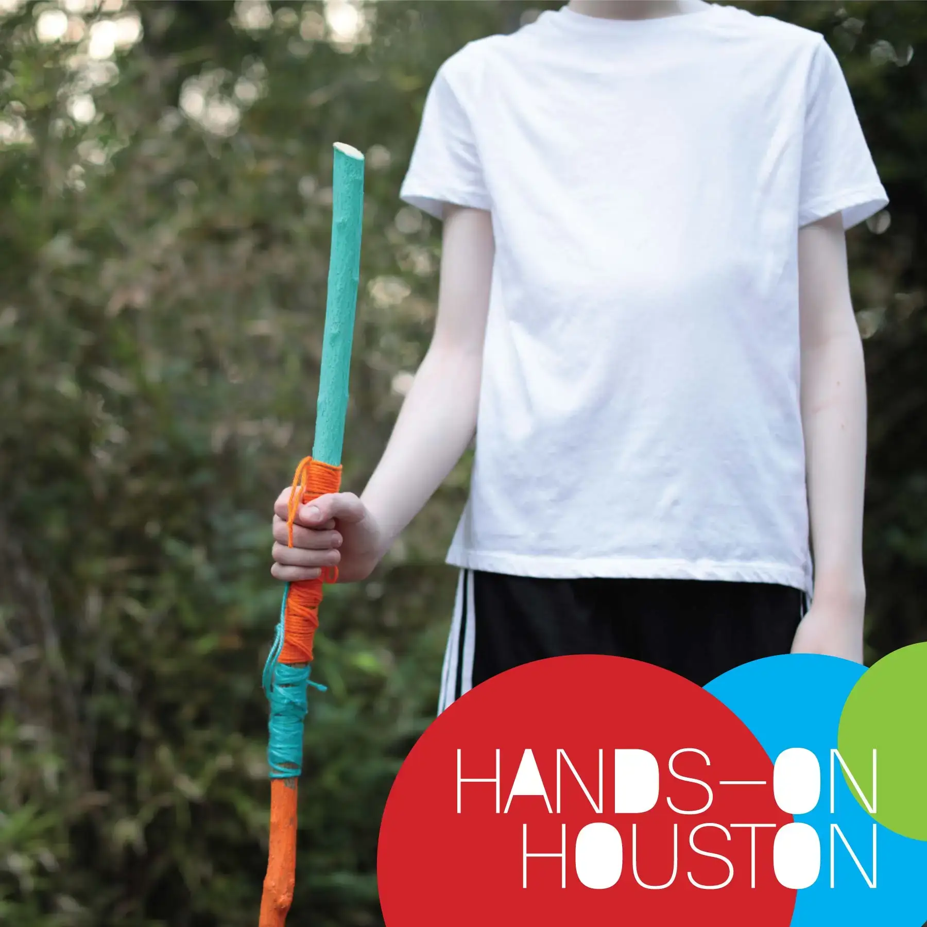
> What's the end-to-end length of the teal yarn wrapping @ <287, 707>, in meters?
0.169m
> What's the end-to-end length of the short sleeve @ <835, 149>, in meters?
0.177m
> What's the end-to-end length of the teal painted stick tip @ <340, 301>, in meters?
0.271m
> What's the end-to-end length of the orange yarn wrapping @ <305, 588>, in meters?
0.176m
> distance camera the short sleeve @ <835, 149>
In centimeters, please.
157.3cm
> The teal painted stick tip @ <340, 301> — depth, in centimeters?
143.9cm
